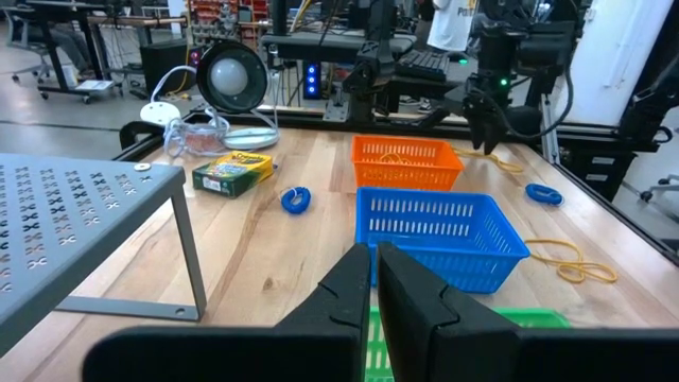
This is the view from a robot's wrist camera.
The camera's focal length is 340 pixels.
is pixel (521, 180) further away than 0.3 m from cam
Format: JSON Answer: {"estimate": true}
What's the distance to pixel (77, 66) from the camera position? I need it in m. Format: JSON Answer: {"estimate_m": 3.54}
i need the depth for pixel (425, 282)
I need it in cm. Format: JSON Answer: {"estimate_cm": 8}
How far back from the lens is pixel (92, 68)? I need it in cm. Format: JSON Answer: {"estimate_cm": 355}
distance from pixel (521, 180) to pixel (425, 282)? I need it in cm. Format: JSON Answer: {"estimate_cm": 57}
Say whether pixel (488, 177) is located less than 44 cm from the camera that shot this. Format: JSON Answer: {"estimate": false}
